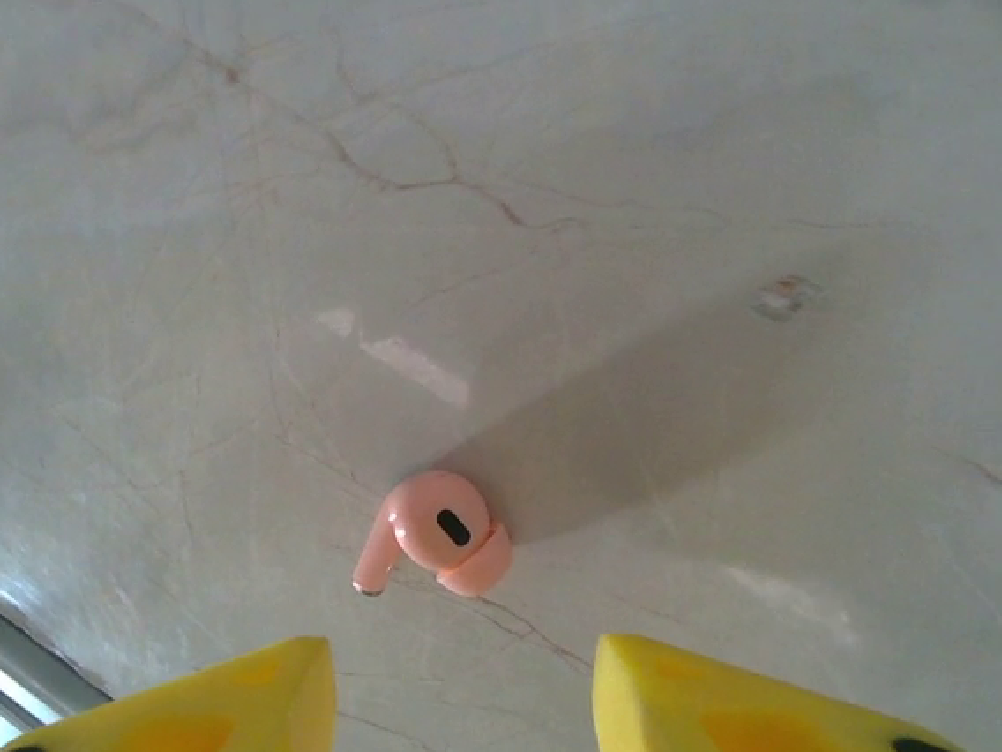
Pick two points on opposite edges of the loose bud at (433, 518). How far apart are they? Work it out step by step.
Real span ≈ 1.6 cm
Edges: (432, 570), (434, 469)
Span in the image = √((434 − 432)² + (570 − 469)²) = 101 px
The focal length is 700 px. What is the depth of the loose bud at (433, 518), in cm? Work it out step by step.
Depth = focal length × real span / span in the image = 700 × 1.6 / 101 = 11.1 cm
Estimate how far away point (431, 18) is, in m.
0.095
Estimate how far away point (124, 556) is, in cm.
15.4
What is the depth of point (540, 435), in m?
0.110
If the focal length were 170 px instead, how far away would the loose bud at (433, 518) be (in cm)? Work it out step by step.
Depth = focal length × real span / span in the image = 170 × 1.6 / 101 = 2.7 cm
